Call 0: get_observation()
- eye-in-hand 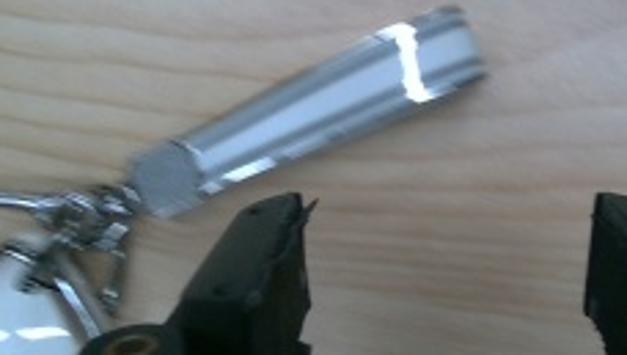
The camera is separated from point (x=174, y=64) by 6.3 inches.
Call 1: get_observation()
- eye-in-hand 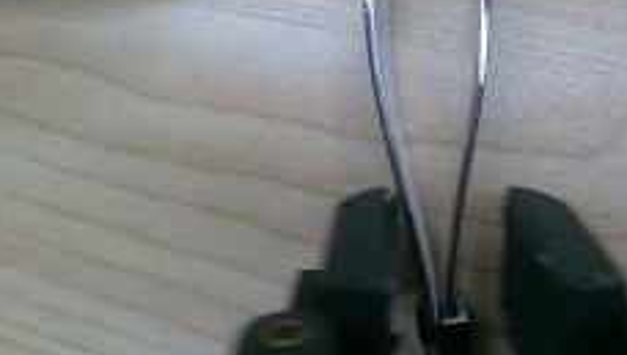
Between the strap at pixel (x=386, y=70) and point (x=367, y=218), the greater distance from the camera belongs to the strap at pixel (x=386, y=70).
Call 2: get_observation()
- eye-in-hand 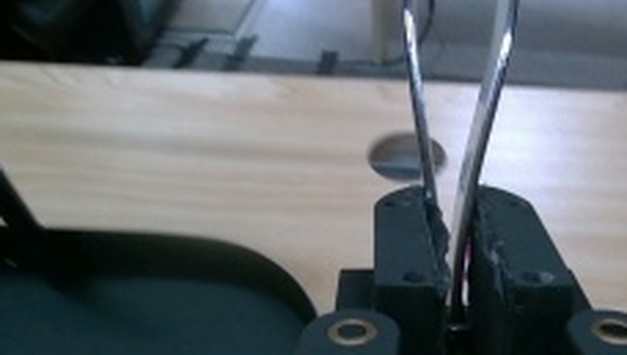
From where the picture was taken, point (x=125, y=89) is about 18.1 inches away.
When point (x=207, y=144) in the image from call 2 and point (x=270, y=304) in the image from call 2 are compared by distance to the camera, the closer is point (x=270, y=304) in the image from call 2.
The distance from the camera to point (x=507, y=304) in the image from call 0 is 5.8 inches.
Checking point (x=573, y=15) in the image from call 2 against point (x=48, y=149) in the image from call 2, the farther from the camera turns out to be point (x=573, y=15) in the image from call 2.
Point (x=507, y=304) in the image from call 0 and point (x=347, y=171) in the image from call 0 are 2.1 inches apart.
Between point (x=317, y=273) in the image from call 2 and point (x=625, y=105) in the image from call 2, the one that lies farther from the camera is point (x=625, y=105) in the image from call 2.
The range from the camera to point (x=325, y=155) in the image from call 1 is 4.6 inches.
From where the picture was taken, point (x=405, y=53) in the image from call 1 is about 4.4 inches away.
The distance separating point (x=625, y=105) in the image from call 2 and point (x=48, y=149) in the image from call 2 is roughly 15.4 inches.
